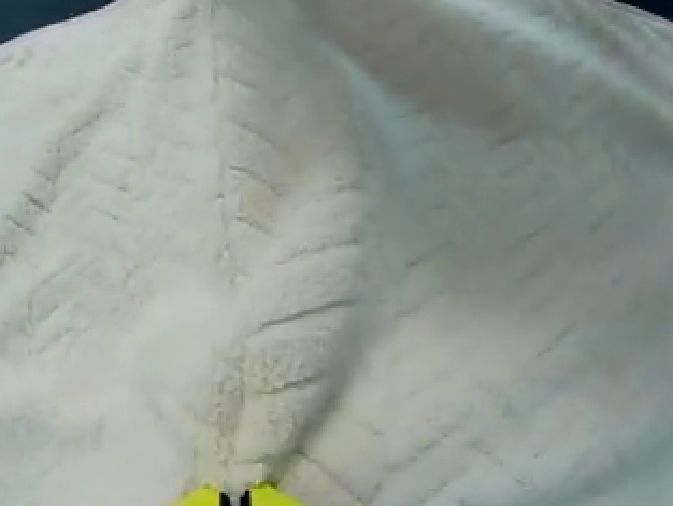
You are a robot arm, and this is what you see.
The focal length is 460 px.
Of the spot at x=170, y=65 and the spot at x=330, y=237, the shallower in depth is the spot at x=330, y=237.
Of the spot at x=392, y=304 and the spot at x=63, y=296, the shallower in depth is the spot at x=392, y=304.
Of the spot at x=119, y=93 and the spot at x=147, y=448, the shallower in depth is the spot at x=147, y=448.
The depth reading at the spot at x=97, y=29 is 22.7cm.
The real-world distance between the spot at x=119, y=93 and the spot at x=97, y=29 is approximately 6.9cm.
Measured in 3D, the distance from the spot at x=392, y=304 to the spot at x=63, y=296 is 13.7cm.
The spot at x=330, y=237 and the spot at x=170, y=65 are 10.5cm apart.
